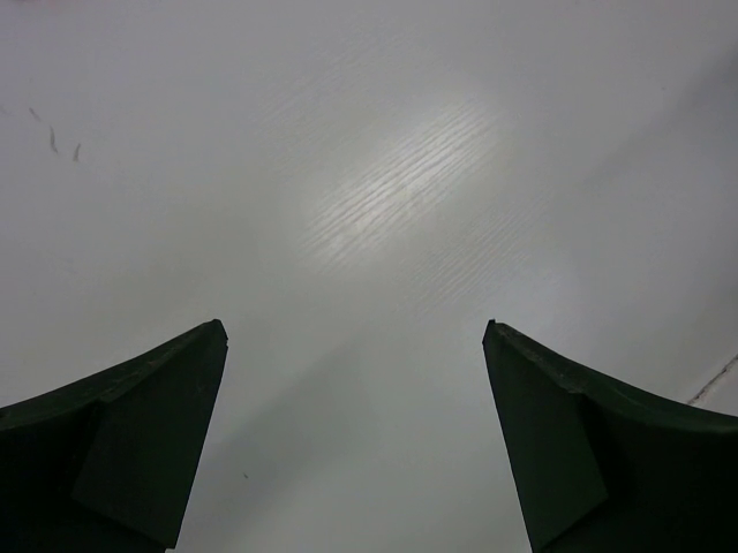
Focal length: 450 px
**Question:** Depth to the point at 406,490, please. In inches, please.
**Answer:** 13.8 inches

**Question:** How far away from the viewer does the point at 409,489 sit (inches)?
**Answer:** 13.8 inches

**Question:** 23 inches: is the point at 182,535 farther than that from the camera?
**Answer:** nope

